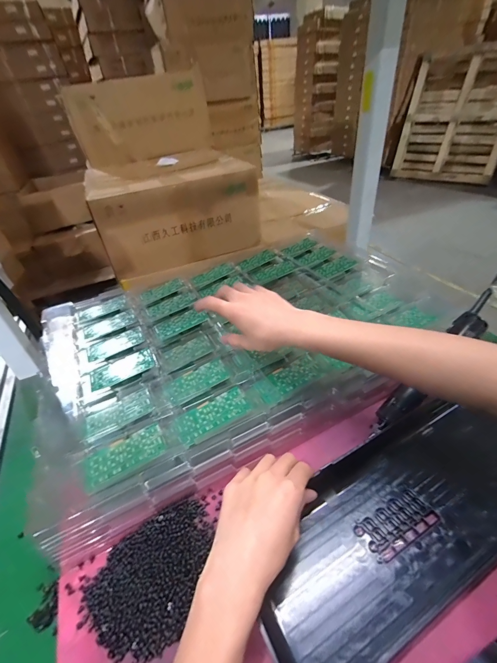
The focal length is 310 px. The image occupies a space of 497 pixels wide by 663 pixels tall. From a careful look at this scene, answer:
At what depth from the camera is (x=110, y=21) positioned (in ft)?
6.51

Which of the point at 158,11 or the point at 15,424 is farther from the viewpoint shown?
the point at 158,11

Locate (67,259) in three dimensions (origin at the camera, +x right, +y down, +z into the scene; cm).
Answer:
(-130.5, -51.7, 222.0)

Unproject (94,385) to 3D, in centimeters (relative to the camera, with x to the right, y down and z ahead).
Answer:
(-22.2, 7.8, 44.4)

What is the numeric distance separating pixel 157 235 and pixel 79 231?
62.42 inches

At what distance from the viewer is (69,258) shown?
2.23m

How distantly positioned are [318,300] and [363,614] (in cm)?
43.5

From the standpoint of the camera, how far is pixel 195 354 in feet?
1.61

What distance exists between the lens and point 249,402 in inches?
16.26

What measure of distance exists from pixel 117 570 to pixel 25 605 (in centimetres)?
9.9

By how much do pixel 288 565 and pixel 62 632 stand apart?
218 millimetres

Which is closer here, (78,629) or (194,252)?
(78,629)

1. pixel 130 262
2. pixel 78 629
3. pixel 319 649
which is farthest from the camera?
pixel 130 262

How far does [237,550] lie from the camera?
25.4cm

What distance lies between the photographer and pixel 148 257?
1064mm

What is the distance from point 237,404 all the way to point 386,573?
227 millimetres

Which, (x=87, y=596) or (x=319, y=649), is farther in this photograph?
(x=87, y=596)

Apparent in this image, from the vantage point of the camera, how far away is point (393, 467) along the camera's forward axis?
0.38 metres

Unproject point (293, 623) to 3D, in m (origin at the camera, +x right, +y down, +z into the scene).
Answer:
(0.040, 0.257, 0.271)

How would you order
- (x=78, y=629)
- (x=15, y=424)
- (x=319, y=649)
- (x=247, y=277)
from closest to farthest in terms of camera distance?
(x=319, y=649) → (x=78, y=629) → (x=15, y=424) → (x=247, y=277)

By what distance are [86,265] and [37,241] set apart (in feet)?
1.13

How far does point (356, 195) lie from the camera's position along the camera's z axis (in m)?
0.72

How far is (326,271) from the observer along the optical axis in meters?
0.65
